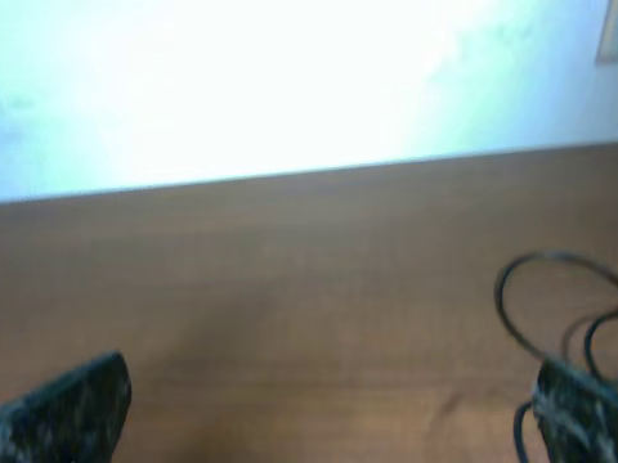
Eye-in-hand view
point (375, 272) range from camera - 493 mm
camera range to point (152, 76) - 641 mm
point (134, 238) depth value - 640 mm
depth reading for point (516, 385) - 351 mm
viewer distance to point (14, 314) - 546 mm
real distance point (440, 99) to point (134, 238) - 506 mm
